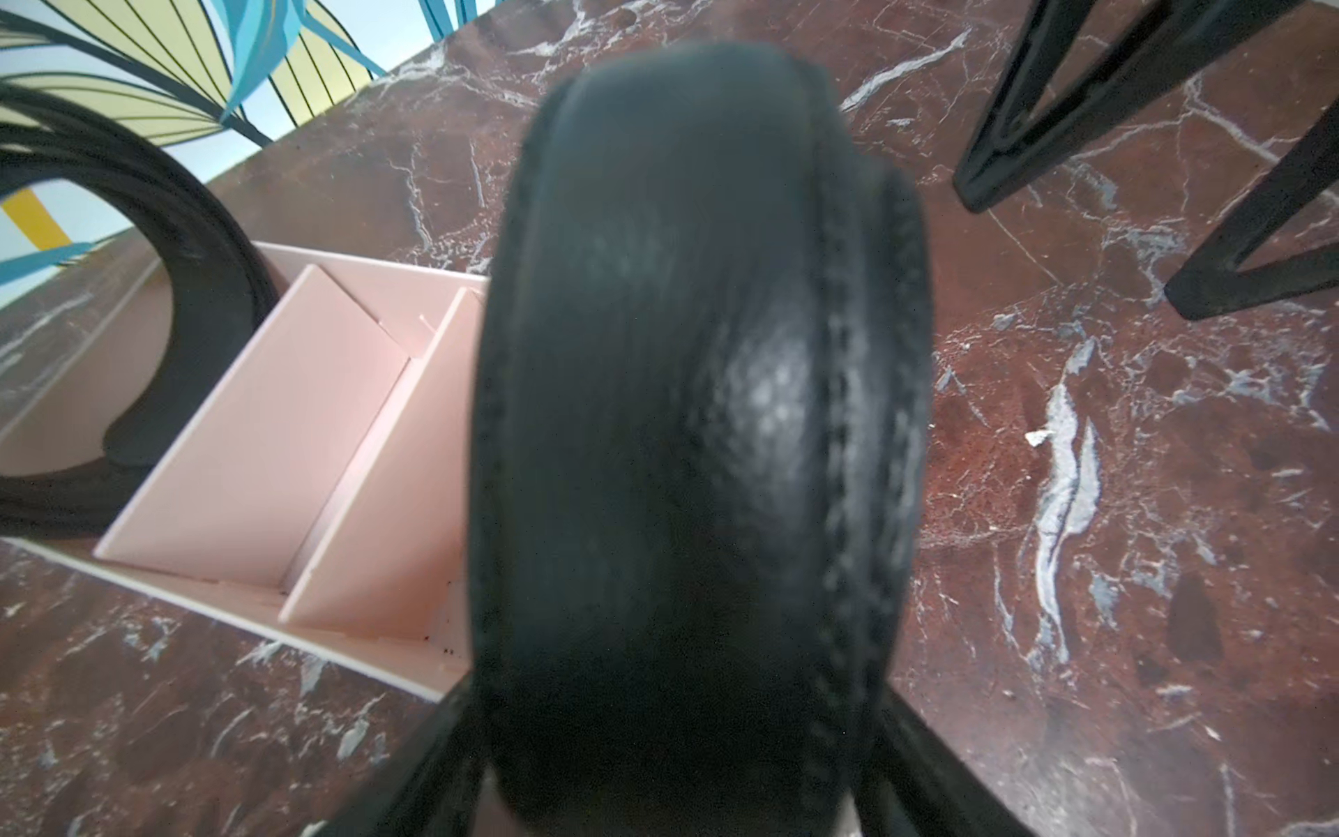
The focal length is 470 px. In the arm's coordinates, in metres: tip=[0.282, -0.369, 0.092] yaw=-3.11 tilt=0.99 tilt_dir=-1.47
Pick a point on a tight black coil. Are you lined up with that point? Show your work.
Tight black coil: pixel (195, 238)
Going straight down, the gripper lands at: (692, 692)
Error right in the image ≈ -0.182 m
Error up in the image ≈ 0.141 m
Image right, in the arm's axes = (cos(yaw), sin(yaw)) = (cos(-3.11), sin(-3.11)) = (-1.000, -0.032)
Image up, in the arm's axes = (-sin(yaw), cos(yaw)) = (0.032, -1.000)
Move = error right × image right + error up × image up = -0.182 × (-1.000, -0.032) + 0.141 × (0.032, -1.000) = (0.187, -0.135) m
Goal = tip + move = (0.282, -0.369) + (0.187, -0.135) = (0.469, -0.504) m
Distance to move = √(0.187² + (-0.135)²) = 0.231 m
Lined up (within 0.02 m)? 0.231 ≥ 0.02, so no
